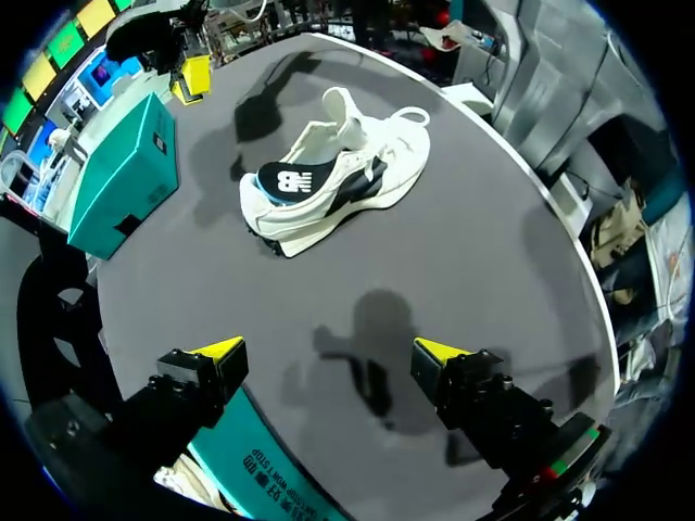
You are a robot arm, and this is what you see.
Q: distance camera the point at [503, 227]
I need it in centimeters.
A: The point at [503, 227] lies at roughly 29.8 cm from the camera.
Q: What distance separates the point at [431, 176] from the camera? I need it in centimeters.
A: The camera sees the point at [431, 176] at a depth of 33.2 cm.
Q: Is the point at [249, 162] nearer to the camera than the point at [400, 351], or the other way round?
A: From the camera's viewpoint, the closer of the point at [400, 351] and the point at [249, 162] is the point at [400, 351].
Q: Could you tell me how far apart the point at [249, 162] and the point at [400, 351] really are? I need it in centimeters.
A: Between the point at [249, 162] and the point at [400, 351], the distance is 39.5 cm.
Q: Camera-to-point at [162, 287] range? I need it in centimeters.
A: The point at [162, 287] appears at a camera distance of 31.7 cm.
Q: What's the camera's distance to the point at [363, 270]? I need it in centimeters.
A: Measured from the camera, the point at [363, 270] is 29.8 cm away.
